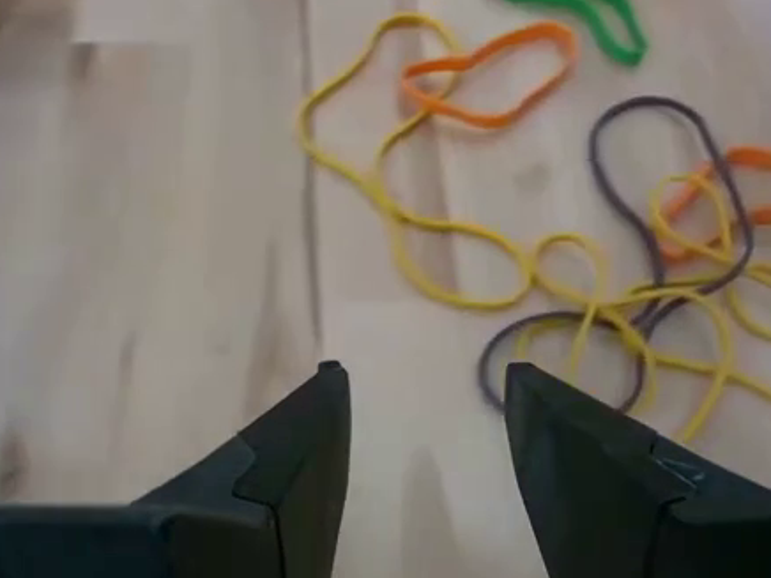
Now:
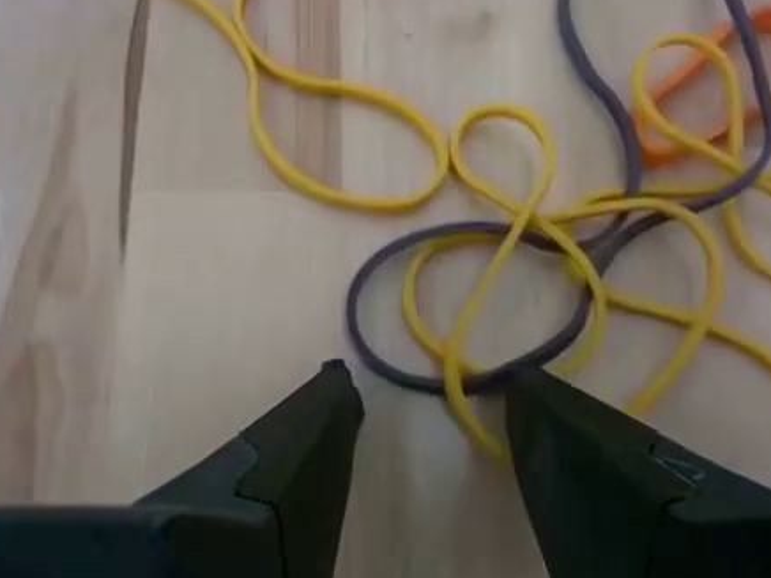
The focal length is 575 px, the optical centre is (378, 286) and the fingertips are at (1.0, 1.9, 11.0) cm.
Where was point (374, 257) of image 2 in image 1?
[493, 340]
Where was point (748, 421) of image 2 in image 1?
[764, 439]
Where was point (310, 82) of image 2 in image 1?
[430, 223]
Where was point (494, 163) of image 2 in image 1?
[562, 271]
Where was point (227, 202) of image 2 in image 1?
[386, 310]
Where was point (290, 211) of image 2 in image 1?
[429, 313]
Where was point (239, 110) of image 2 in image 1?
[384, 247]
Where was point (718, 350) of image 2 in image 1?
[736, 390]
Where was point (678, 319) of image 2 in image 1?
[704, 369]
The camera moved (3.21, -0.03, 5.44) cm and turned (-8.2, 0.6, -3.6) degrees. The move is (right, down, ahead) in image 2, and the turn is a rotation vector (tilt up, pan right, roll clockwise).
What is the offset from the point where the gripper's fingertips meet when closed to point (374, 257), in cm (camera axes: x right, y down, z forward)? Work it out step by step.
Match in image 1: (493, 340)
Lens distortion: small
Corrected for the turn = (493, 340) rotated by (8.2, -0.6, 3.6) degrees = (485, 264)
Disparity in x = 485 - 374 = 111 px
Pixels from centre = 485 - 378 = 107 px
Depth = (focal length * move right - pixels from centre * move ahead) / disparity = (575 * 3.21 - 107 * 5.44) / 111 = (1845.75 - 582.08) / 111 = 1263.67 / 111 = 11.4 cm
Right of the camera = (x - centre x) * depth / focal length = (374 - 378) * 11.4 / 575 = -0.1 cm
Down from the camera = (y - centre y) * depth / focal length = (257 - 286) * 11.4 / 575 = -0.6 cm
Offset = (right, down, depth) - fingertips = (-0.1, -0.6, 11.4) - (1.0, 1.9, 11.0) = (-1.1, -2.5, 0.4) cm
Would closing now pinch that exact spot? no
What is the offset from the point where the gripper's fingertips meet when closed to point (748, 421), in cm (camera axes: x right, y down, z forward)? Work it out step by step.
Match in image 1: (764, 439)
Lens distortion: small
Corrected for the turn = (764, 439) rotated by (8.2, -0.6, 3.6) degrees = (737, 375)
Disparity in y = 375 - 421 = -46 px
Pixels from centre = 375 - 286 = 89 px
Depth = (focal length * move down - pixels from centre * move ahead) / disparity = (575 * (-0.03) - 89 * 5.44) / (-46) = (-17.25 - 484.16) / (-46) = -501.41 / (-46) = 10.9 cm
Right of the camera = (x - centre x) * depth / focal length = (748 - 378) * 10.9 / 575 = 7.0 cm
Down from the camera = (y - centre y) * depth / focal length = (421 - 286) * 10.9 / 575 = 2.6 cm
Offset = (right, down, depth) - fingertips = (7.0, 2.6, 10.9) - (1.0, 1.9, 11.0) = (6.0, 0.7, -0.1) cm
Would closing now pinch that exact spot? no
